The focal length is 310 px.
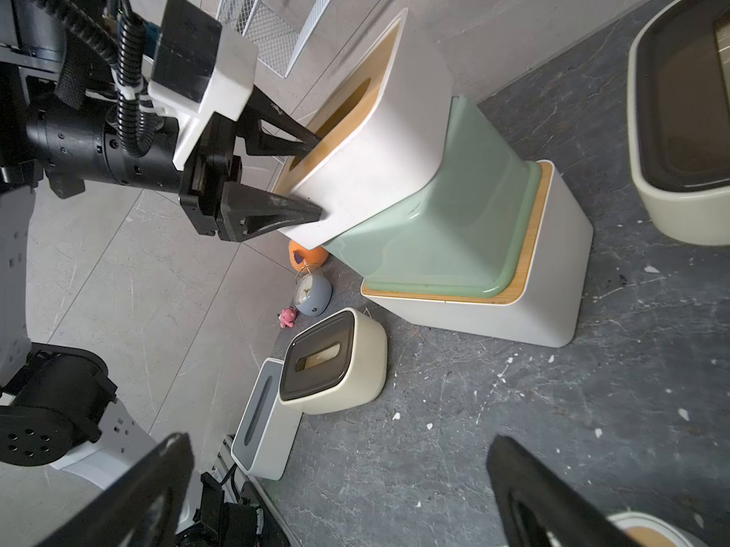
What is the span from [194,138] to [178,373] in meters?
0.692

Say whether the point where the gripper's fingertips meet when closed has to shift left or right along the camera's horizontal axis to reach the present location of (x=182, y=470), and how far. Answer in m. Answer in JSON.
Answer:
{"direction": "left", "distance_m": 0.046}

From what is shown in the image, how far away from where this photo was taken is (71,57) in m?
0.186

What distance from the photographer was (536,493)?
0.079 meters

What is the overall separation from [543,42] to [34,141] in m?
0.624

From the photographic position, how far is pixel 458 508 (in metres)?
0.293

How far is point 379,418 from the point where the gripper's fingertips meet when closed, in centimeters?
34.4

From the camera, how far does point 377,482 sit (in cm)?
37.2

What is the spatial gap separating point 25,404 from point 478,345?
18.05 inches

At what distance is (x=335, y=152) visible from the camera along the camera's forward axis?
0.669ft

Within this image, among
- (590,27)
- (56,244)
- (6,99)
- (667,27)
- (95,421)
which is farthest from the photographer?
(56,244)

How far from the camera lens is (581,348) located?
0.278 m

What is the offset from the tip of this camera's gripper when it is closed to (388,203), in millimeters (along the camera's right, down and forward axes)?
(22, -99, 133)

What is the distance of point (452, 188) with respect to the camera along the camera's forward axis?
227 millimetres

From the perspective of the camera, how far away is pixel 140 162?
0.707 ft

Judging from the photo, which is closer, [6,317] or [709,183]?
[709,183]

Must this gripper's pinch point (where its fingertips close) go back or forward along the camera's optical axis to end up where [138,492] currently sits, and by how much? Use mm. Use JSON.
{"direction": "back", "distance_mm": 31}

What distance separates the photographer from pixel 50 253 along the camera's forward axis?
588 mm

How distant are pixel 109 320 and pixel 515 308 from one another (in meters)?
0.787

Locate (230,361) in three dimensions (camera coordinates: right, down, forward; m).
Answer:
(-0.355, 0.214, 0.778)

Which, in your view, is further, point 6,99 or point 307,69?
point 307,69

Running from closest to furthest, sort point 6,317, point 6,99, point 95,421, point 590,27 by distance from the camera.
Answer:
point 6,99, point 6,317, point 95,421, point 590,27

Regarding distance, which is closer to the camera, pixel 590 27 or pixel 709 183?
pixel 709 183

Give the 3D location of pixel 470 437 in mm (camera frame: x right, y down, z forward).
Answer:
(104, 153, 314)

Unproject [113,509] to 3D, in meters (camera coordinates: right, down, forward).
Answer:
(-0.051, 0.045, 0.059)

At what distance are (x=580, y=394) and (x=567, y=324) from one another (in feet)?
0.175

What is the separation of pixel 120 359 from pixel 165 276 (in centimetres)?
19.2
